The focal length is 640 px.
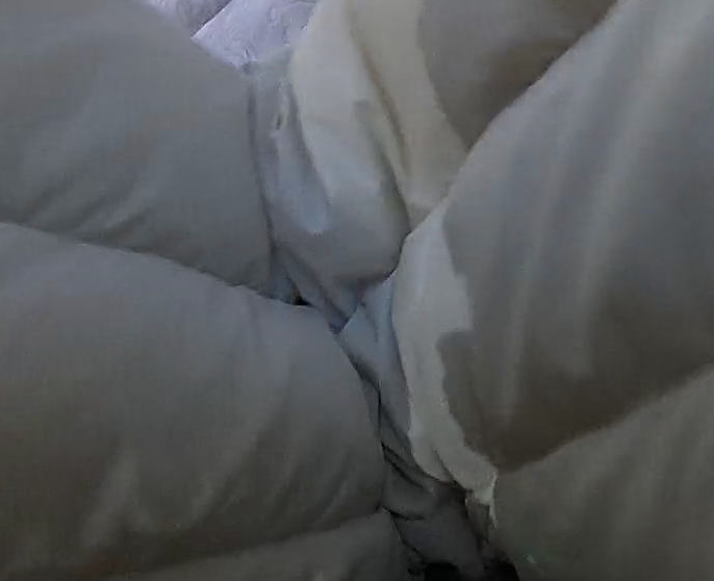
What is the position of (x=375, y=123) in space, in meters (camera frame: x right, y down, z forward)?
(0.002, -0.030, 0.112)

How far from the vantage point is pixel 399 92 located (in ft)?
0.361

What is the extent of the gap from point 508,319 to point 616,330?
16mm

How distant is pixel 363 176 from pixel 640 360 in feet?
0.201

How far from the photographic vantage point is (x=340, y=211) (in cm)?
11.1

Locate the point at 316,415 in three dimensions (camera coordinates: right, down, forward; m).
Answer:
(-0.006, 0.018, 0.093)

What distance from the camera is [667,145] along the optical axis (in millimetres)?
60

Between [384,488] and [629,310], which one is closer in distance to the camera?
[629,310]

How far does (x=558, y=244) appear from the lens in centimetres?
7.2

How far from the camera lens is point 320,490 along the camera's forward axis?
91 mm

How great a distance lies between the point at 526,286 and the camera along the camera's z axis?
0.251 ft

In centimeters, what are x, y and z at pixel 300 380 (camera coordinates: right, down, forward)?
(-0.8, 1.3, 9.4)

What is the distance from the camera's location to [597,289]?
6.7 centimetres

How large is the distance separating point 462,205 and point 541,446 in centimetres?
3.6

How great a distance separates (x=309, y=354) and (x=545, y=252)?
0.041 m

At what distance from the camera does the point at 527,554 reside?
0.080 m

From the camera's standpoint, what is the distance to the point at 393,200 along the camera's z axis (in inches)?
4.30

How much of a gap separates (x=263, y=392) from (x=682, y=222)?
59mm

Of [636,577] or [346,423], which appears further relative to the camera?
[346,423]

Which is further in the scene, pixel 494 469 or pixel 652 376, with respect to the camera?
pixel 494 469

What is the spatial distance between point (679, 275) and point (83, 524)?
0.231ft
